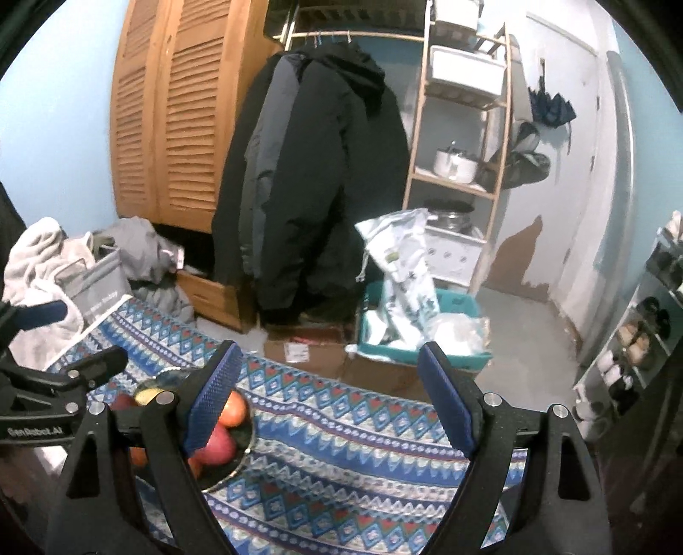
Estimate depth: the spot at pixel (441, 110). The depth is 32.7 in.
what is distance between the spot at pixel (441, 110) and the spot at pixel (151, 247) It comes to 47.4 in.
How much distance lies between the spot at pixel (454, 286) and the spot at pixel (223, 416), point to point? The distance is about 30.2 in.
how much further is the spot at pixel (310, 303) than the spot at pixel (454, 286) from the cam Approximately 8.2 in.
